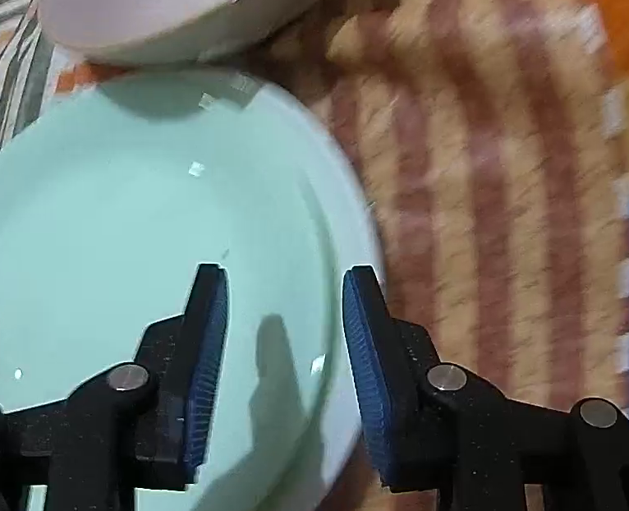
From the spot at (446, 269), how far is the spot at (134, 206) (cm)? 11.2cm
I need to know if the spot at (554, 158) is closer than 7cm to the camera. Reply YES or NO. NO
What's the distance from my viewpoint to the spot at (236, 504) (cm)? 10.8cm
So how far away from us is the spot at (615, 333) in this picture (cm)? 13.2cm
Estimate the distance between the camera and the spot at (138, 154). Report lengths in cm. 18.2cm
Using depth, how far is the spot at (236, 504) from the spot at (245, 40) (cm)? 14.5cm
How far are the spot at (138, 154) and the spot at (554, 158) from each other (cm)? 14.7cm
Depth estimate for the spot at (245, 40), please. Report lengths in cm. 16.4cm
